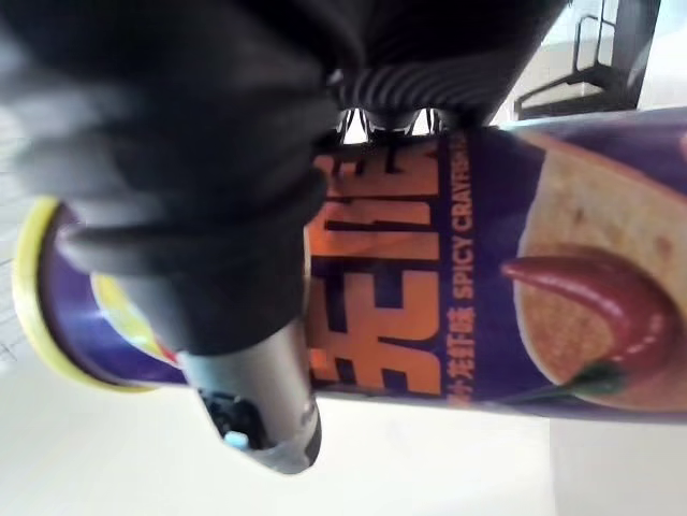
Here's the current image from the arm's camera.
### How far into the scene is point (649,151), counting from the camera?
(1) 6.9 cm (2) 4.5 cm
(1) 6.9 cm

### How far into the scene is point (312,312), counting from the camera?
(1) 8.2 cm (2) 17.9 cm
(1) 8.2 cm

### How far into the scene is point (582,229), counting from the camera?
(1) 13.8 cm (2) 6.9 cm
(2) 6.9 cm

